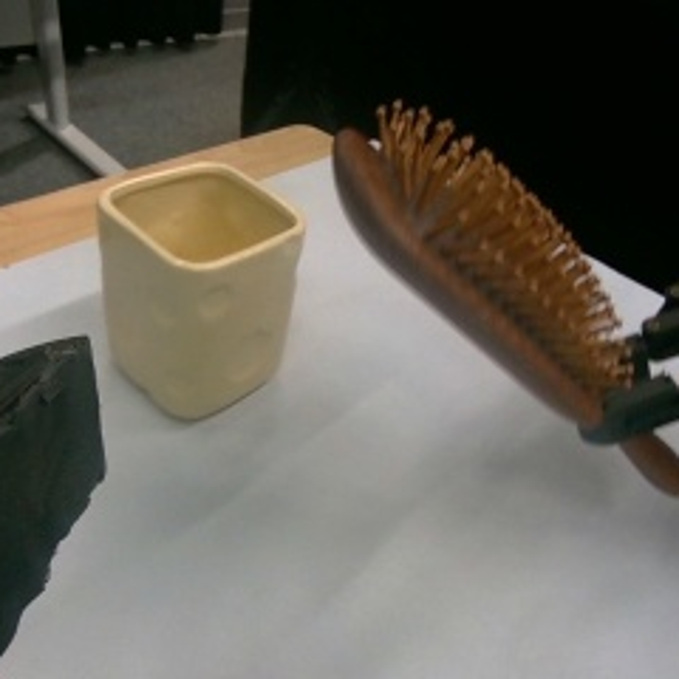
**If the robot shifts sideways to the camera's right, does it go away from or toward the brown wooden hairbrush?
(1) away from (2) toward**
2

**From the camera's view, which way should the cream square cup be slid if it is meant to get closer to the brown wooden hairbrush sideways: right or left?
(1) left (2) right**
2

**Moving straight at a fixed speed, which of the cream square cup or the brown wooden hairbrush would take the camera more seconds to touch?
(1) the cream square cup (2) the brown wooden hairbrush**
1

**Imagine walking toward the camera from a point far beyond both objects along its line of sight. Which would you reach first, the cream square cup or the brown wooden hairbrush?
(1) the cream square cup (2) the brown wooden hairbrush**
1

